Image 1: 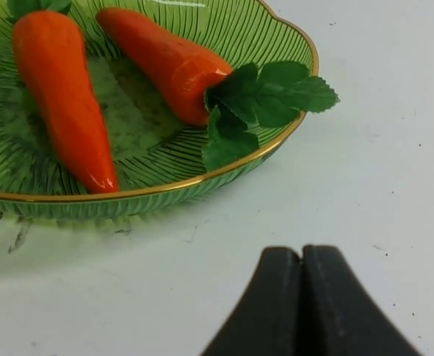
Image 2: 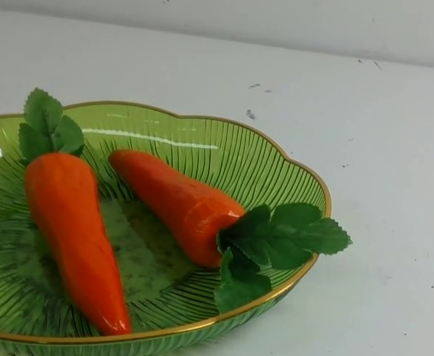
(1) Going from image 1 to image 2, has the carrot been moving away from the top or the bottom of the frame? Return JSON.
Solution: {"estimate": "the top"}
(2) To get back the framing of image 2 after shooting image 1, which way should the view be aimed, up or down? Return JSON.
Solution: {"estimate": "up"}
